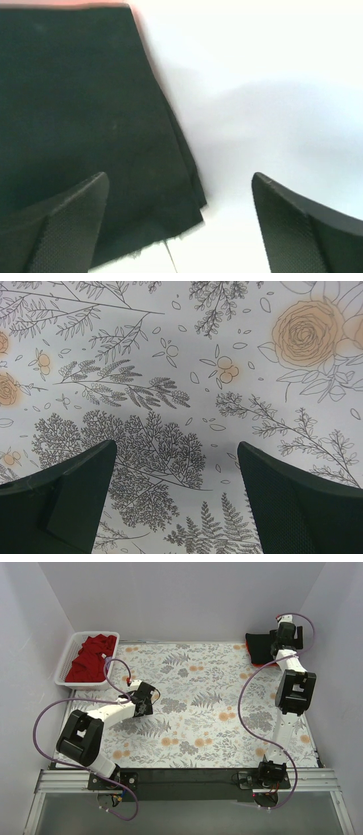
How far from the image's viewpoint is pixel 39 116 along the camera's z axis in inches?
8.65

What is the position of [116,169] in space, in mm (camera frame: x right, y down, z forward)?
(-60, 30, 240)

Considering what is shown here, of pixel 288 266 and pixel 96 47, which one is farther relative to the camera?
pixel 96 47

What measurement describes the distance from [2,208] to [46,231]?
14.7 centimetres

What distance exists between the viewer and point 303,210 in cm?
9.0

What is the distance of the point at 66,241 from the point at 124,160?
15.0 centimetres

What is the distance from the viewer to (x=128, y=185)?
0.241m

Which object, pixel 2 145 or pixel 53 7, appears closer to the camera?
pixel 2 145

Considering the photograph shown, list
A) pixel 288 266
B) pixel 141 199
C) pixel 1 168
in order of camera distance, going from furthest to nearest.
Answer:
pixel 141 199 > pixel 1 168 > pixel 288 266

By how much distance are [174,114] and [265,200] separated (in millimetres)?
165

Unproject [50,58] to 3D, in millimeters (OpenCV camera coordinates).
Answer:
(-119, -71, 237)

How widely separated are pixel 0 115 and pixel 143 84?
0.425ft

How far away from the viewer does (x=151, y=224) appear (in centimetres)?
24.2

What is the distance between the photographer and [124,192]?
0.238m

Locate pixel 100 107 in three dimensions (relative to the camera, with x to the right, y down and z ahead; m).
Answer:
(-0.077, -0.027, 0.248)

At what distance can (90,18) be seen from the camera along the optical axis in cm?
26.2

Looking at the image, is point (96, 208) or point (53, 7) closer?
point (96, 208)

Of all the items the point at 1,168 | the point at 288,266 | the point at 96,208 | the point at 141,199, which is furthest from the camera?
the point at 141,199

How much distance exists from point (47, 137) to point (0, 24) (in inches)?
4.03

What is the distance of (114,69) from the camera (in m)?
0.264

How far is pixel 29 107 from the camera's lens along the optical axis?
218 mm

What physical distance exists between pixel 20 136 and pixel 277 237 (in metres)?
0.203

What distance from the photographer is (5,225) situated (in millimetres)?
75
